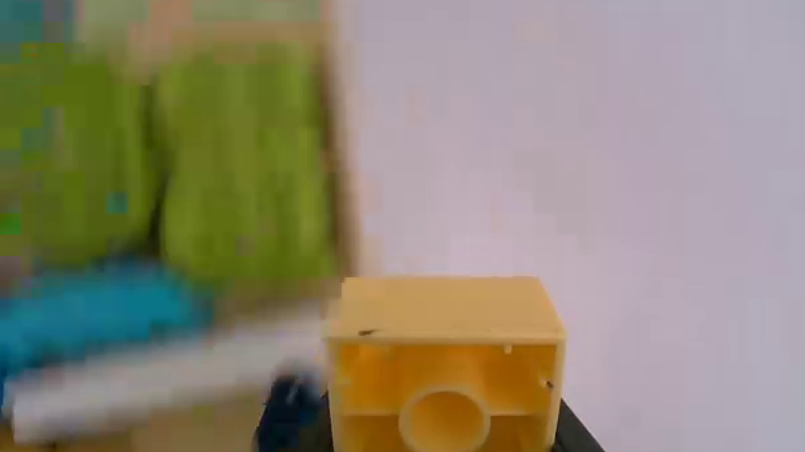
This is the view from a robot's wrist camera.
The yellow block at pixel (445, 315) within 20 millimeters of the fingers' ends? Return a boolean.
false
